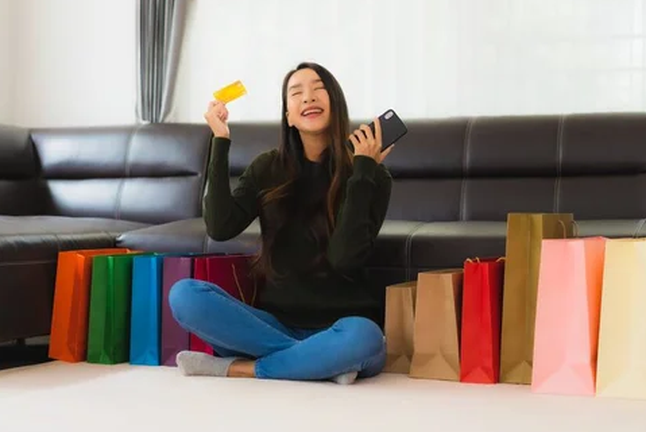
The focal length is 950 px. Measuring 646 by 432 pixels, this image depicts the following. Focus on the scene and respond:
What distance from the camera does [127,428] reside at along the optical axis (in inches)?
75.7

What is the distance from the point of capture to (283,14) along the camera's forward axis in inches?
161

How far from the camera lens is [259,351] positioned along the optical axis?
2.50 meters

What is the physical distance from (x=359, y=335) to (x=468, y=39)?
5.93 ft

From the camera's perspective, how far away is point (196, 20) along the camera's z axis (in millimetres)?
4233

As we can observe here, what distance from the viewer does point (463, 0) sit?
149 inches

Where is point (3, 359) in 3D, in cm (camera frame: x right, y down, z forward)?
(-102, 46, 302)

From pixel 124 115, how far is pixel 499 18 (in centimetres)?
178

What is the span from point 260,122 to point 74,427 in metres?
1.91

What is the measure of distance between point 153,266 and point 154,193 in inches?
36.3

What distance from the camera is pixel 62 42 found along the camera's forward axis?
451 cm

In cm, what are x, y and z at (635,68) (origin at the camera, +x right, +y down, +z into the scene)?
(117, -55, 354)

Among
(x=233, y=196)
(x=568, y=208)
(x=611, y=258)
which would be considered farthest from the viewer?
(x=568, y=208)

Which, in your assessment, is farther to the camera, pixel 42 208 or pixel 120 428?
pixel 42 208

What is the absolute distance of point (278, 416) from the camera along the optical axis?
203 cm

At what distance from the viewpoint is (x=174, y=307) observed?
2.53 metres

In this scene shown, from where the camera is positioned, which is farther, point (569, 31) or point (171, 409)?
point (569, 31)

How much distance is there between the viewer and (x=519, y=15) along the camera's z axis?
3702 mm

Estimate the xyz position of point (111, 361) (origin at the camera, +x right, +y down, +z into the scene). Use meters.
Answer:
(-0.62, 0.43, 2.79)

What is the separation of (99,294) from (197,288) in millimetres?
439

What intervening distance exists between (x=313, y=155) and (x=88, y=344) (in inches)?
34.6

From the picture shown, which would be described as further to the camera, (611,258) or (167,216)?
(167,216)

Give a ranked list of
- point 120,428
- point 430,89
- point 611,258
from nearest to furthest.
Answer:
point 120,428 < point 611,258 < point 430,89
